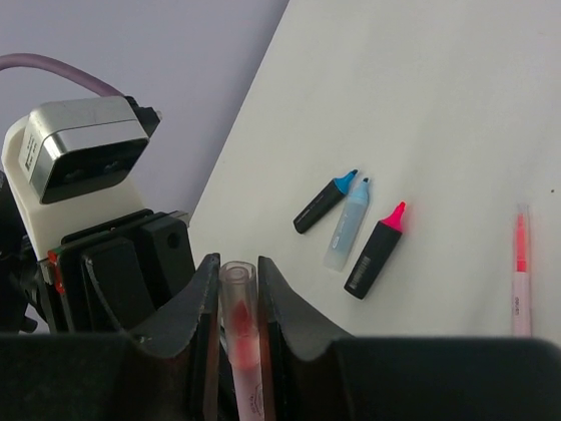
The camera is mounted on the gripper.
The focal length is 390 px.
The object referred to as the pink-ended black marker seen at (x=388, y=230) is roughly 9.7 cm long.
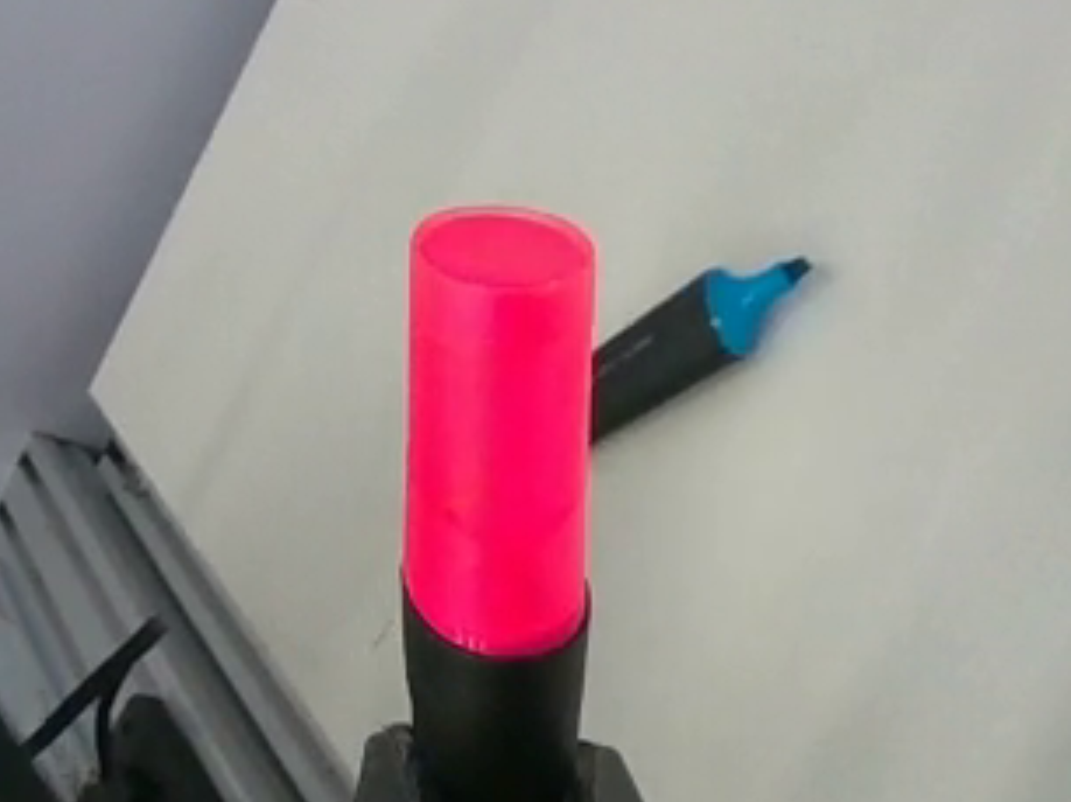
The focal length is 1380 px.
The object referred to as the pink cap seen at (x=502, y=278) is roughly 3.6 cm long.
